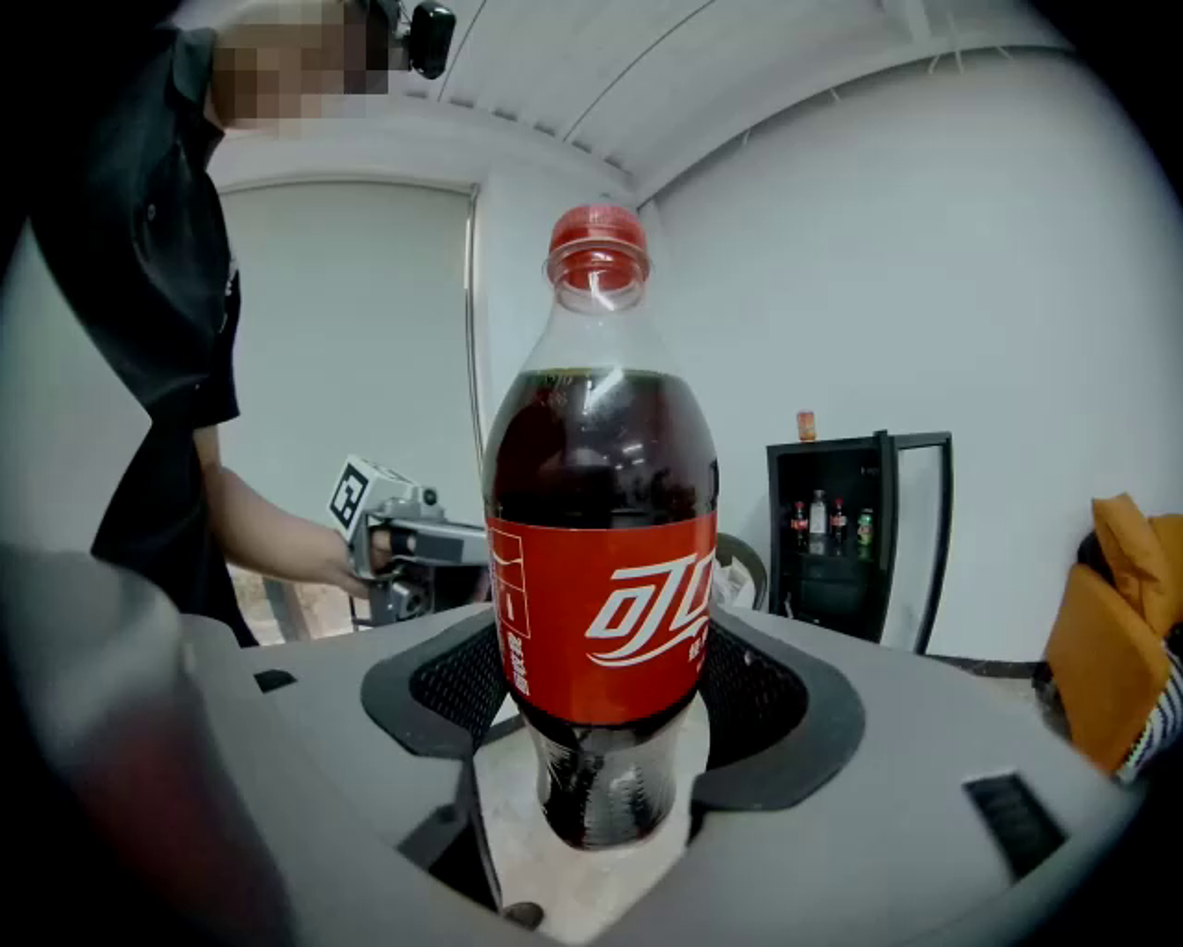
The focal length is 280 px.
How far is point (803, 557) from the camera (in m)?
0.869
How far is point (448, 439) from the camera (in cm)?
97.5
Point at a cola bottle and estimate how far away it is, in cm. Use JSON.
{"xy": [601, 468], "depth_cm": 6.7}
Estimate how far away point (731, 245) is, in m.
1.122
